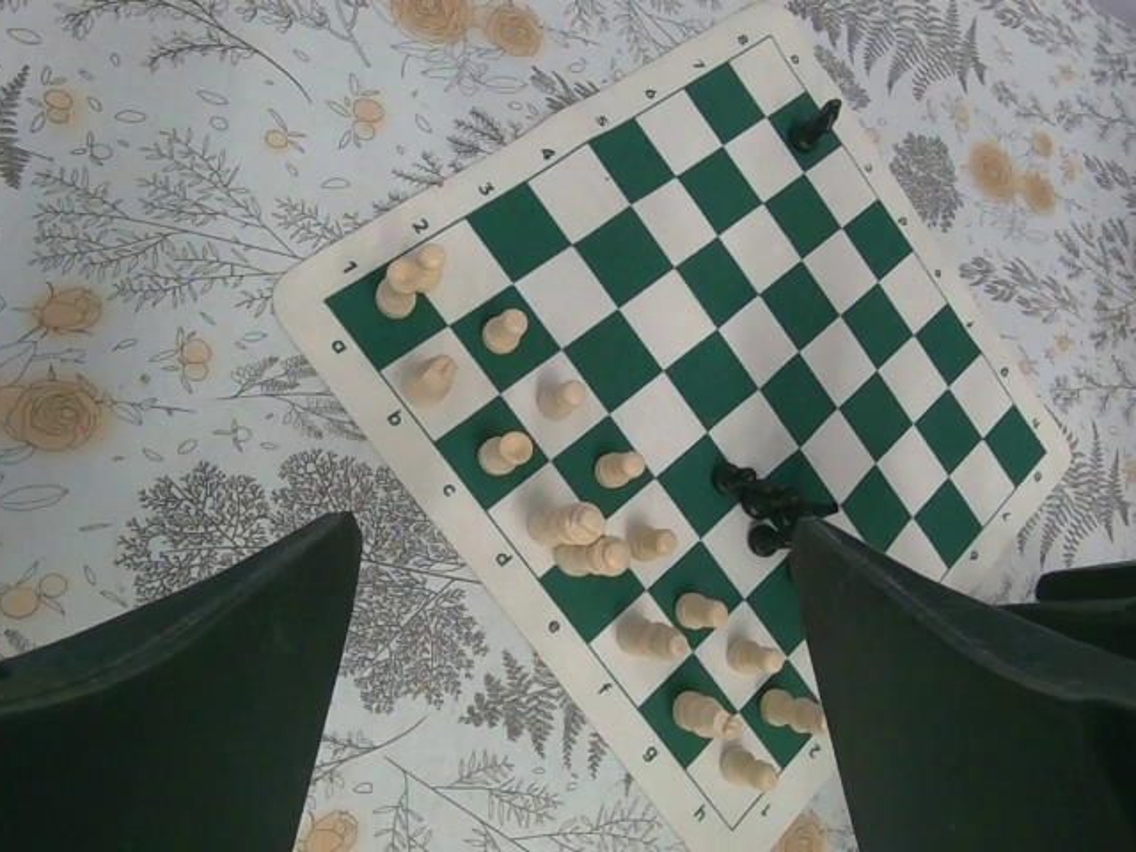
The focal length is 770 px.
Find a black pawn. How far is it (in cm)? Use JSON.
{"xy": [813, 128], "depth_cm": 41.1}
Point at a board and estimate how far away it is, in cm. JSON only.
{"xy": [719, 265], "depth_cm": 39.1}
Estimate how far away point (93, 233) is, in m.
0.29
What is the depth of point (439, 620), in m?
0.31
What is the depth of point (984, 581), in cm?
42.8
